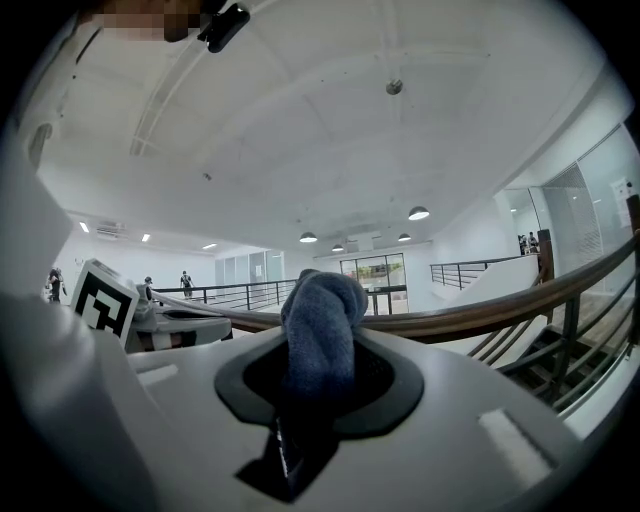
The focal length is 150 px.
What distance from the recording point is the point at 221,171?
9.182 feet

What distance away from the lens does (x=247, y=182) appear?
344.7 cm

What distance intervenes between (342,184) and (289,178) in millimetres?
1445

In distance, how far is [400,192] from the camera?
13.904 feet

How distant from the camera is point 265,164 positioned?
2966 millimetres

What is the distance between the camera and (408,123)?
6.743 ft

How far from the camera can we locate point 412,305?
22.188 ft

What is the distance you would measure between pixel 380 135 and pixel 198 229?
14.141ft

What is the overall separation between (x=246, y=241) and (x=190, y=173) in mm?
2309

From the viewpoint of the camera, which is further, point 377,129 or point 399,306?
point 399,306

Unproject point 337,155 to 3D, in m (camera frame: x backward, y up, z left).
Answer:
(-2.955, 2.141, -0.315)

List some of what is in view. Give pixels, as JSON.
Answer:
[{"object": "cloth", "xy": [320, 331]}]

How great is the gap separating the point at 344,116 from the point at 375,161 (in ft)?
4.534

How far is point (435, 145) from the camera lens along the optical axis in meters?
2.426

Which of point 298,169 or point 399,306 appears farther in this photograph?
point 399,306

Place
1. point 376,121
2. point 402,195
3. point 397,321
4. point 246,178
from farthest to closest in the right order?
1. point 402,195
2. point 246,178
3. point 376,121
4. point 397,321

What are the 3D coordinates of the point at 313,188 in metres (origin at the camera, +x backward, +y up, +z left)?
(-4.062, 1.837, 0.268)

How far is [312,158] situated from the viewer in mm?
3010
